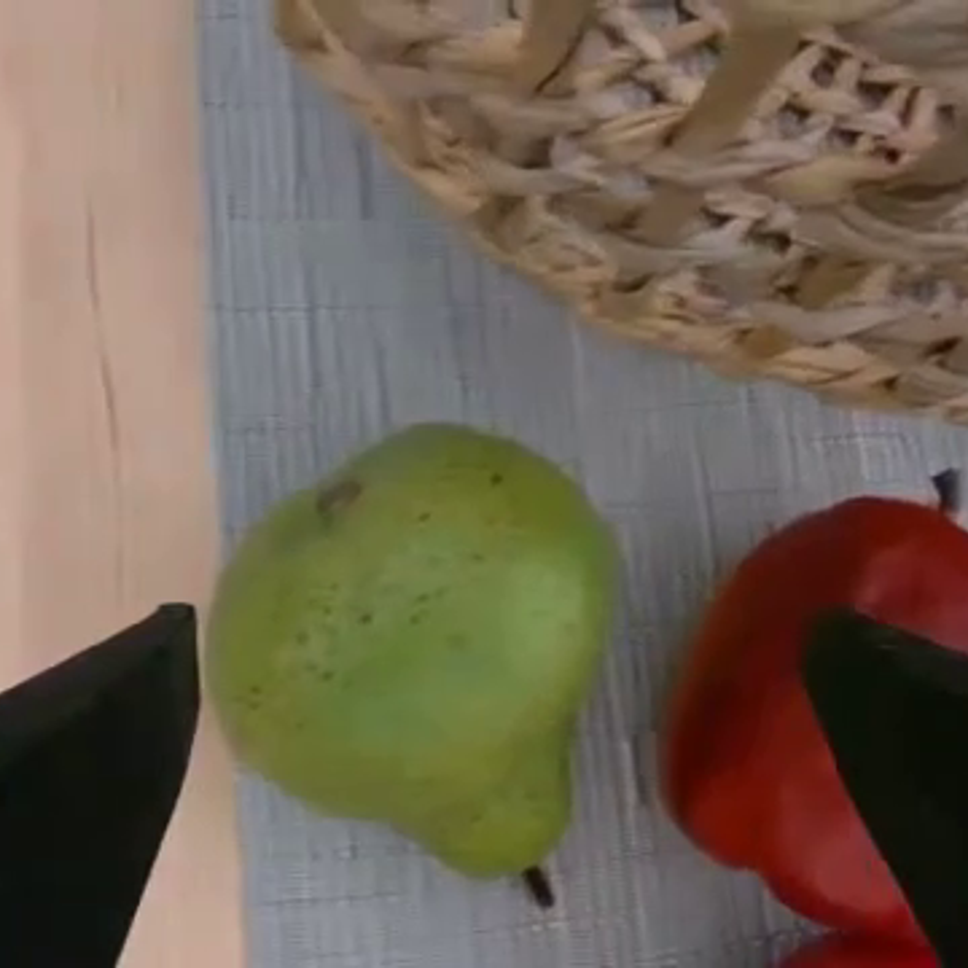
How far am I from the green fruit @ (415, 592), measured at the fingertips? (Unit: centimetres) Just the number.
3.3
